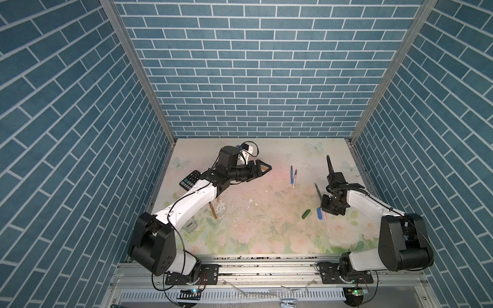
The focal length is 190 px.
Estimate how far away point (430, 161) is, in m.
0.717
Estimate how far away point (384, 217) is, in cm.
46.7
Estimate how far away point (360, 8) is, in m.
0.733
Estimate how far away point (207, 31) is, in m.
0.790
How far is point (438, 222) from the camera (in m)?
0.691
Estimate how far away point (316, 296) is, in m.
0.714
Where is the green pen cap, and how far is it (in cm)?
(305, 213), 91.3 cm
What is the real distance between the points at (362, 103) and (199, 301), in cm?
122.1
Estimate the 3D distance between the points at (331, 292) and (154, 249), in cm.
67.0
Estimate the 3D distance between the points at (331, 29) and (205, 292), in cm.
116.2
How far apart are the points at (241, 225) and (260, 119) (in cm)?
61.6
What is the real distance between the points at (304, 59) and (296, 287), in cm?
97.2
